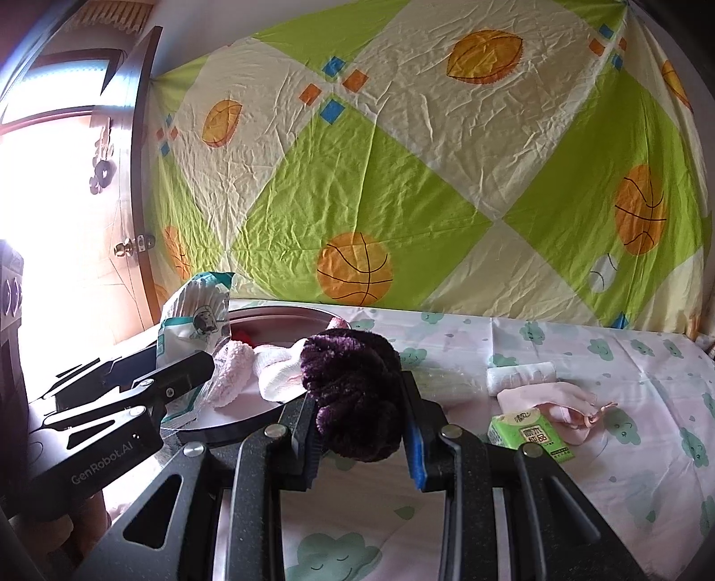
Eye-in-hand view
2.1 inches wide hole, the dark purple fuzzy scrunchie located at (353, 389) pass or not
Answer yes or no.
Yes
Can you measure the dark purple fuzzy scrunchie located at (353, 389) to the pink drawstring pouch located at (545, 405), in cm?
20.7 centimeters
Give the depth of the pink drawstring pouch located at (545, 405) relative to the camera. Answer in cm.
19.3 centimeters
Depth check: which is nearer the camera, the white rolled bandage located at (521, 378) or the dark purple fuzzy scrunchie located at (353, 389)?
The dark purple fuzzy scrunchie
